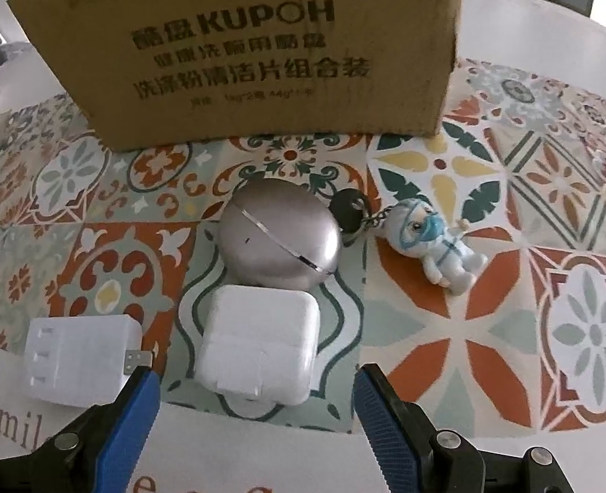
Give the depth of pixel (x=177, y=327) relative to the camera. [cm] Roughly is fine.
About 16 centimeters.

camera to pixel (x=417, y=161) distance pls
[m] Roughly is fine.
About 0.20 meters.

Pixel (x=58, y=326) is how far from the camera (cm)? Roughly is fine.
About 15 centimeters.

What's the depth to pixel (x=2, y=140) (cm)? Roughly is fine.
About 29 centimeters.

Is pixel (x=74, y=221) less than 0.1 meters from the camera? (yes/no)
No.

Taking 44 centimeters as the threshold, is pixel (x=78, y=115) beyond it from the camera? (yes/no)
No.

